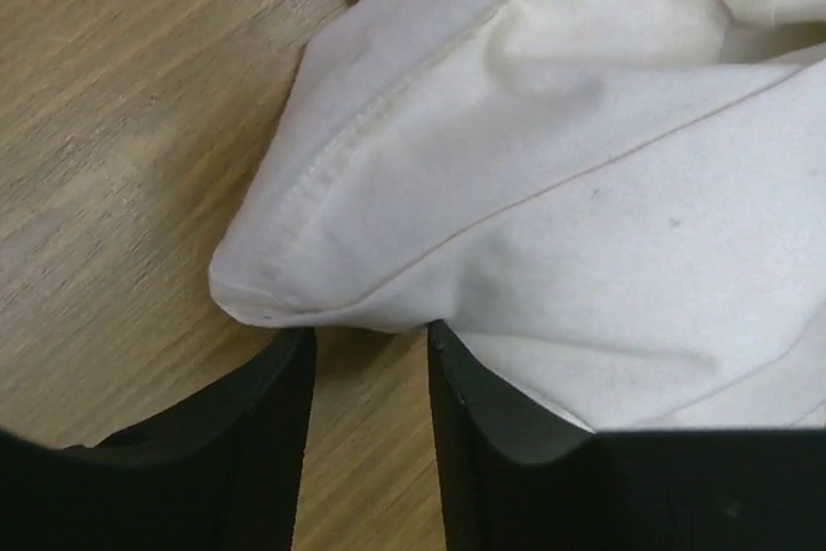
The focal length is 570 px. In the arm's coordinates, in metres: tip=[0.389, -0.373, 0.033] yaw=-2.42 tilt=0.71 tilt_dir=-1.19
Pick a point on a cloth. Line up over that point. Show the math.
Cloth: at (564, 144)
Going straight down, the gripper lands at: (367, 330)
Error right in the picture: about 0.035 m
Error up in the picture: about 0.049 m
Picture right, in the arm's axes = (cos(yaw), sin(yaw)) = (cos(-2.42), sin(-2.42)) = (-0.751, -0.661)
Picture up, in the arm's axes = (-sin(yaw), cos(yaw)) = (0.661, -0.751)
Move = error right * picture right + error up * picture up = 0.035 * (-0.751, -0.661) + 0.049 * (0.661, -0.751) = (0.006, -0.060) m
Target = tip + move = (0.389, -0.373) + (0.006, -0.060) = (0.395, -0.433) m
Distance to move = sqrt(0.006^2 + (-0.060)^2) = 0.060 m
Lined up already (within 0.02 m)? 0.060 >= 0.02, so no
